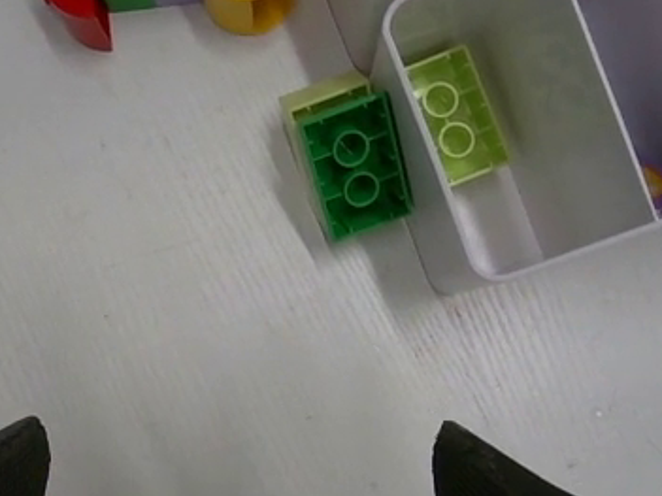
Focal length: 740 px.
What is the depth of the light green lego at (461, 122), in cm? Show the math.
Actual size ≈ 4.8 cm
Edges: (434, 55), (482, 174)
Size in pixels = √((482 - 434)² + (174 - 55)²) = 128 px
Depth = focal length × actual size / size in pixels = 740 × 4.8 / 128 = 27.8 cm
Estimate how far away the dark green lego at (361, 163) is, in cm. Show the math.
Actual size ≈ 3.2 cm
Edges: (314, 179), (398, 152)
Size in pixels = √((398 - 314)² + (179 - 152)²) = 88 px
Depth = focal length × actual size / size in pixels = 740 × 3.2 / 88 = 26.9 cm
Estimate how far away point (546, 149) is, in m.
0.255
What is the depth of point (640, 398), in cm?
29.8
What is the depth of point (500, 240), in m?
0.295
